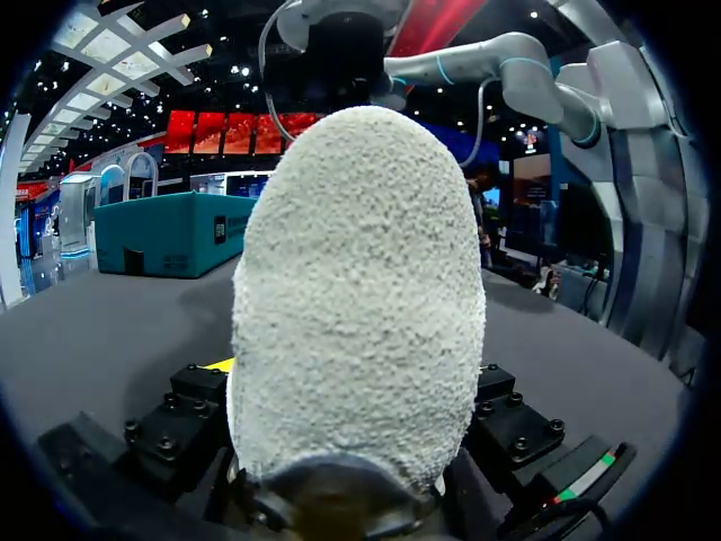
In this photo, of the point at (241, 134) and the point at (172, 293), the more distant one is the point at (241, 134).
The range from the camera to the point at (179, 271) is 0.322 m.
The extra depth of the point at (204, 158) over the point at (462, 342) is 4.304 m.
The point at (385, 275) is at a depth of 0.048 m.
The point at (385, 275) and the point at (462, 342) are 0.024 m apart.
